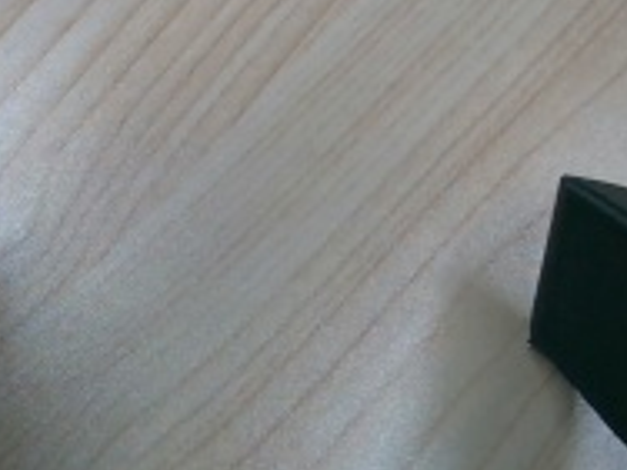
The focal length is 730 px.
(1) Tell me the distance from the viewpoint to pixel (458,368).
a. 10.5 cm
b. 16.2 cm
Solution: a. 10.5 cm
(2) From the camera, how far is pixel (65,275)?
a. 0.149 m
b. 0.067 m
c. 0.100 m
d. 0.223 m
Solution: c. 0.100 m
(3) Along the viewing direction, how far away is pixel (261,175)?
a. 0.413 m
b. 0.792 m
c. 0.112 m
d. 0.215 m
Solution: c. 0.112 m
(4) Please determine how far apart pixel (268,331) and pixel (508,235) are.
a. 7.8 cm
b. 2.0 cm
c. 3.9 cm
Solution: c. 3.9 cm
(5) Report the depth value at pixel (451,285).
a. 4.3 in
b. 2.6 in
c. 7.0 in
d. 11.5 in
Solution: a. 4.3 in
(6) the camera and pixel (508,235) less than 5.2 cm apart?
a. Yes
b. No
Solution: b. No
